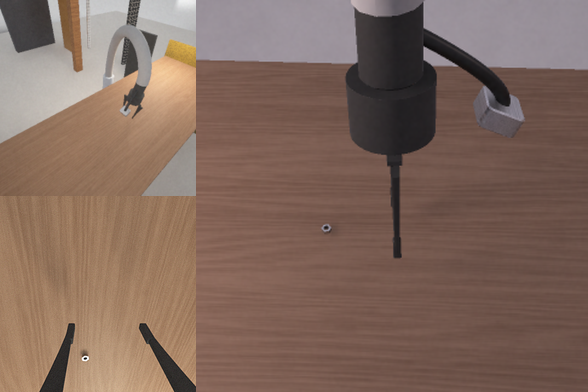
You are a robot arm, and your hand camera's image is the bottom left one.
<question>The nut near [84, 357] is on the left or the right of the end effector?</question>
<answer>Left, that's it.</answer>
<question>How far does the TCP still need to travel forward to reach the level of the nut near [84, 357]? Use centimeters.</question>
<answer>Approx. 2.3 centimeters.</answer>
